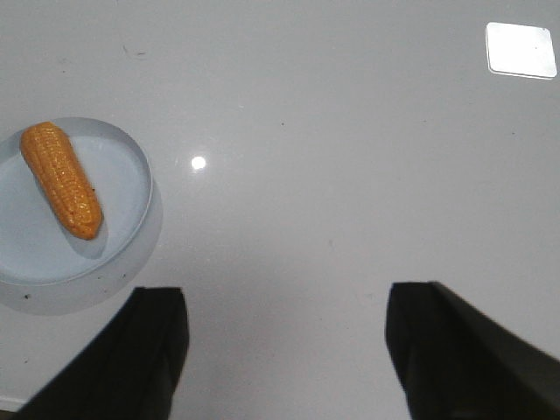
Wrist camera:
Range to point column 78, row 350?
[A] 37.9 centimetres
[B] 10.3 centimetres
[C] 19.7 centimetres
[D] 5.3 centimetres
A
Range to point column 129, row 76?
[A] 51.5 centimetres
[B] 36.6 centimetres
A
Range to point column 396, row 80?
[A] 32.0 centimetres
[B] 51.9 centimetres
B
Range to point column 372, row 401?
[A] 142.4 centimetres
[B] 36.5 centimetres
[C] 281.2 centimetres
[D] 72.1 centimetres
B
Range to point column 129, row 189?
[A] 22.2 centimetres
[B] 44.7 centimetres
B
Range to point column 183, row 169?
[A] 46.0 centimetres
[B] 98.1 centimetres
A
